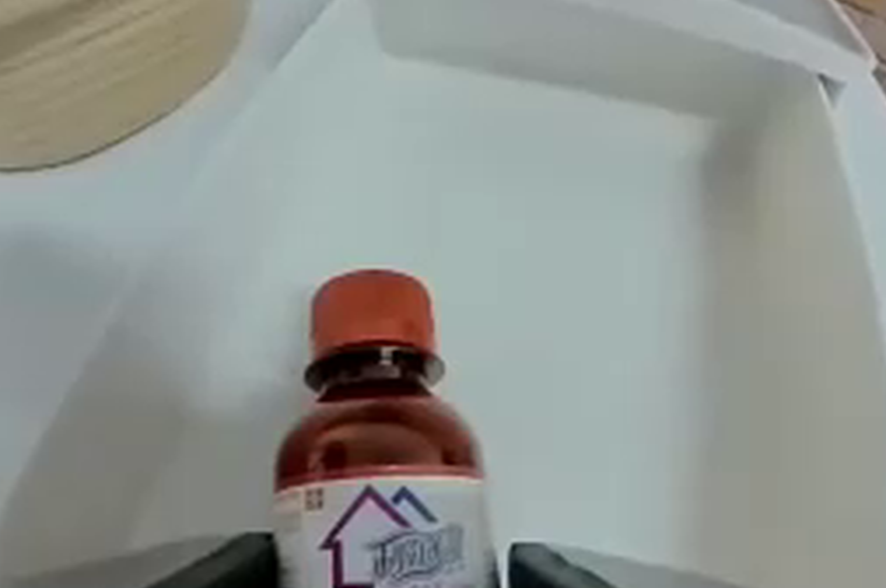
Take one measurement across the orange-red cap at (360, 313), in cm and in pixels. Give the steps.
Actual span ≈ 2.5 cm
Opposite edges: (312, 315), (431, 312)
Span in the image = √((431 − 312)² + (315 − 312)²) = 119 px
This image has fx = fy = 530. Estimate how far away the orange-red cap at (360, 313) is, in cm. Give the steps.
Depth = focal length × actual span ÷ span in the image = 530 × 2.5 ÷ 119 = 11.1 cm
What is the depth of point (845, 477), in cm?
8.8
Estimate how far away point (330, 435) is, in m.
0.10
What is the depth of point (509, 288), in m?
0.17
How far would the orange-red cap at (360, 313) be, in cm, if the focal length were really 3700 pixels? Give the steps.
Depth = focal length × actual span ÷ span in the image = 3700 × 2.5 ÷ 119 = 77.7 cm
